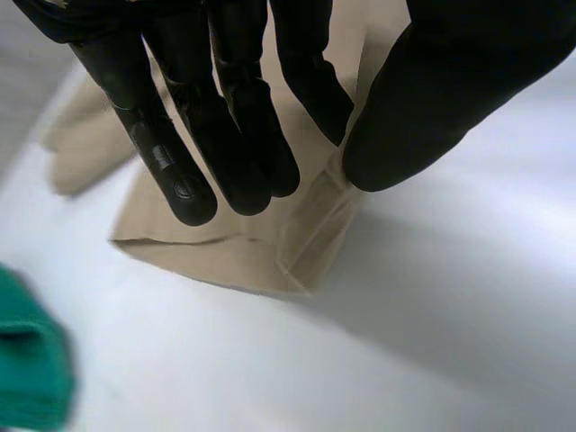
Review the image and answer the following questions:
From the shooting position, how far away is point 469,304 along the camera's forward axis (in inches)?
7.04

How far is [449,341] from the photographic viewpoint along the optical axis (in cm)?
17.6

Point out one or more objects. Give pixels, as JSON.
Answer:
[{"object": "shorts", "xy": [224, 244]}]

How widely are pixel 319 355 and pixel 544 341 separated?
0.358 feet

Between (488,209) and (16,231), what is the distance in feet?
1.81

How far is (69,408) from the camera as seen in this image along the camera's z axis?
26.3cm

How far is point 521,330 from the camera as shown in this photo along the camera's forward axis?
0.17m

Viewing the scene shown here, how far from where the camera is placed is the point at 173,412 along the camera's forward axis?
0.22 m

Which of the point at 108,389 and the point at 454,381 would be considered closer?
the point at 454,381

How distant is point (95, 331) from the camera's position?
0.29 m

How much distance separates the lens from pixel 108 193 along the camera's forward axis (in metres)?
0.37

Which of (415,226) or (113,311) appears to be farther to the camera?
(113,311)

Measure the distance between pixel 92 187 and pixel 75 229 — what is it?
0.163 feet

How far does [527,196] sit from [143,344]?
0.26 m

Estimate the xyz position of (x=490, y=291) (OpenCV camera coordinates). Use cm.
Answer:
(10.2, 3.7, 17.7)

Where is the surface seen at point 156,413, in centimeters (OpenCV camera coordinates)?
(-8.6, 12.6, 22.7)

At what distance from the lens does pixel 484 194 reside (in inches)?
7.79

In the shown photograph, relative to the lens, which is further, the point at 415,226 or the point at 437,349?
the point at 415,226
